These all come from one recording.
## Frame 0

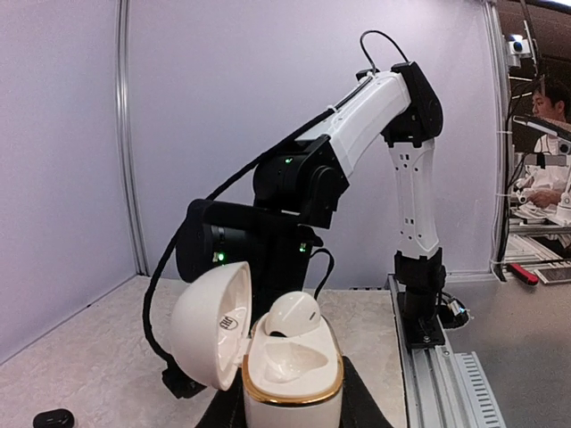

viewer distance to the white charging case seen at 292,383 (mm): 58
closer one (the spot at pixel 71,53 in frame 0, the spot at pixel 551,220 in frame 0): spot at pixel 71,53 in frame 0
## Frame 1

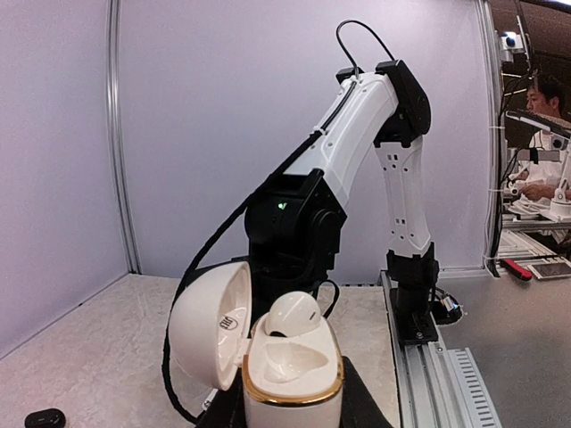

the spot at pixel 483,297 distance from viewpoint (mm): 563
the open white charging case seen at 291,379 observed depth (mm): 59
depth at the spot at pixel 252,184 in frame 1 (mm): 788
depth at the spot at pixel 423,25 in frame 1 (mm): 612
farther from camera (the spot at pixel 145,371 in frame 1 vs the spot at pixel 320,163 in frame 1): spot at pixel 145,371 in frame 1
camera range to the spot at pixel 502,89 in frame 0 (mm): 587
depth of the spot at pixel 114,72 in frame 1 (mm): 781
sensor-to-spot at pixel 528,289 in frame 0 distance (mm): 575
